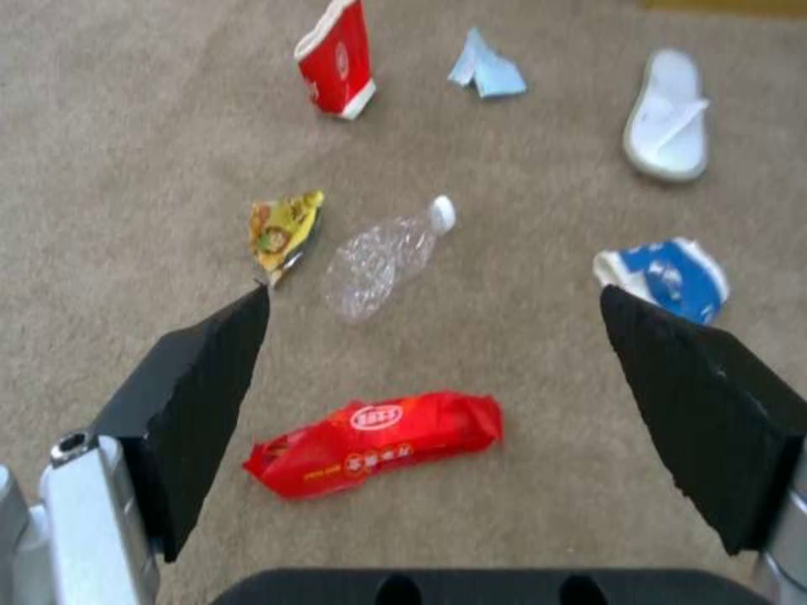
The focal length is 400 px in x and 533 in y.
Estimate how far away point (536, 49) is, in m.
0.686
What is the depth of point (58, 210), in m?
0.515
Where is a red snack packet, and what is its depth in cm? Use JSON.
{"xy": [366, 439], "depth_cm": 34.4}
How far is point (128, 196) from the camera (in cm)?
52.6
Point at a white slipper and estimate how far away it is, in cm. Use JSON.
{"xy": [665, 141], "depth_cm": 52.8}
